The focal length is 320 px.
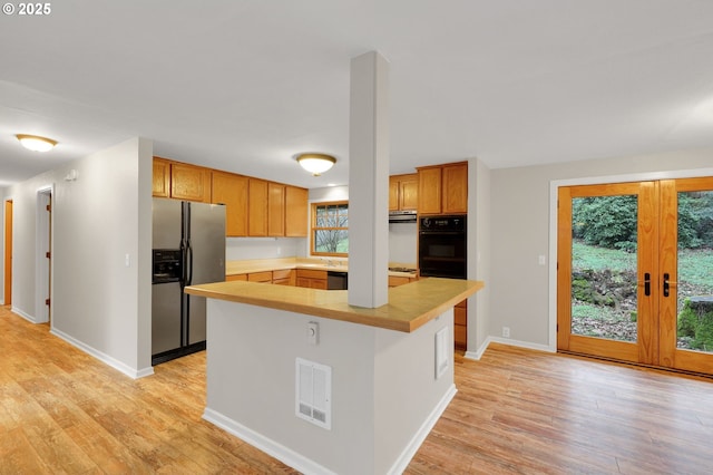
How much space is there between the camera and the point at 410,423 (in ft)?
6.86

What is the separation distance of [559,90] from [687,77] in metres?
0.66

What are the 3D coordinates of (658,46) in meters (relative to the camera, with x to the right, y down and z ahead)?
(1.48, -0.94, 1.57)

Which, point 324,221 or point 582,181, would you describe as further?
point 324,221

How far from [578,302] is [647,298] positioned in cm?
64

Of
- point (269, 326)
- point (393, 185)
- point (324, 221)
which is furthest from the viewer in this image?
point (324, 221)

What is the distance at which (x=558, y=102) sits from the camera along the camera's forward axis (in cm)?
224

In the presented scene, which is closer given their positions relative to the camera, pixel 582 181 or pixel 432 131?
pixel 432 131

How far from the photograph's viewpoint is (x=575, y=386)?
3.06 metres

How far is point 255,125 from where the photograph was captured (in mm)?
2754

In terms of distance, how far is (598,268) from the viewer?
3795 mm

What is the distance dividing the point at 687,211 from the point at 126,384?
19.2ft

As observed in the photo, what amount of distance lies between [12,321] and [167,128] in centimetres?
481

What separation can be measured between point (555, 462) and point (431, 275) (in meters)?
2.25

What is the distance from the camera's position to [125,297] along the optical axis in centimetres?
321

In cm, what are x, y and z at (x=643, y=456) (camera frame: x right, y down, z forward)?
(186, 142, 208)

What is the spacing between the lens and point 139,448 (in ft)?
6.86

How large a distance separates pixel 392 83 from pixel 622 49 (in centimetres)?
117

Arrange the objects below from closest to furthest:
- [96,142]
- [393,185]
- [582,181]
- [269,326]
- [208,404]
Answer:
1. [269,326]
2. [208,404]
3. [96,142]
4. [582,181]
5. [393,185]

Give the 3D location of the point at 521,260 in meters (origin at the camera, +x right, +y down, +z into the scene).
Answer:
(2.15, 0.30, 4.18)

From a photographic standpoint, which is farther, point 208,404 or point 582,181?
point 582,181

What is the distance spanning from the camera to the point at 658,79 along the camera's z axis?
192 centimetres

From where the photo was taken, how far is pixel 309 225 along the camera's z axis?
6.21 metres
